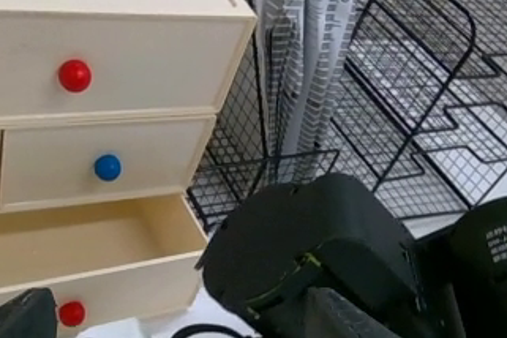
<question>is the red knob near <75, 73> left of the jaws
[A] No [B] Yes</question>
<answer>[B] Yes</answer>
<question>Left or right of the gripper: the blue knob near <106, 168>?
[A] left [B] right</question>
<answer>[A] left</answer>
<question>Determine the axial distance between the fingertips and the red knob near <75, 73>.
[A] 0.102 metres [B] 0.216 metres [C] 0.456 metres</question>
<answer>[B] 0.216 metres</answer>
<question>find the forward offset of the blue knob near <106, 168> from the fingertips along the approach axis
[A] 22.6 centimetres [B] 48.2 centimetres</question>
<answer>[A] 22.6 centimetres</answer>
